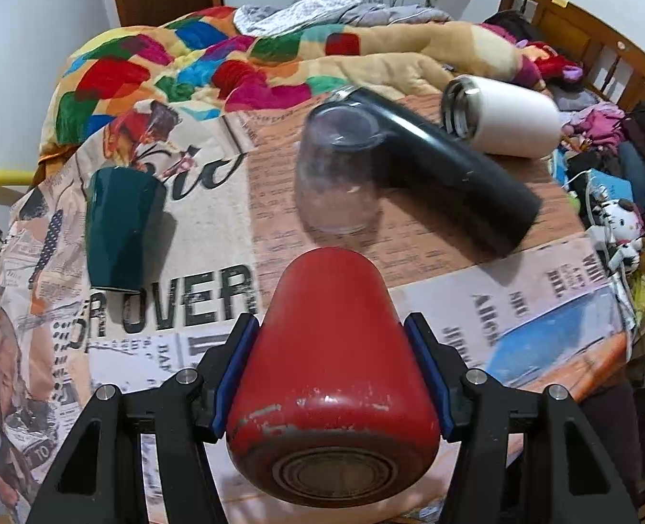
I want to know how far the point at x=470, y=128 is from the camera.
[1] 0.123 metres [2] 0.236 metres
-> 2
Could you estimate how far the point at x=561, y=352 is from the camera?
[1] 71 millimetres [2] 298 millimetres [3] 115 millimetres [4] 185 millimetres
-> 4
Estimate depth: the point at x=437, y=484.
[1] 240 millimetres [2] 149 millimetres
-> 2
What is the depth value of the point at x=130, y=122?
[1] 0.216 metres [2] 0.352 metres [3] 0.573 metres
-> 2
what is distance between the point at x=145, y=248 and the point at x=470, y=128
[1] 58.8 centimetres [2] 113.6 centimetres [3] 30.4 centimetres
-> 3
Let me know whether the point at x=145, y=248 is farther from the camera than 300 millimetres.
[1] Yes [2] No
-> 2
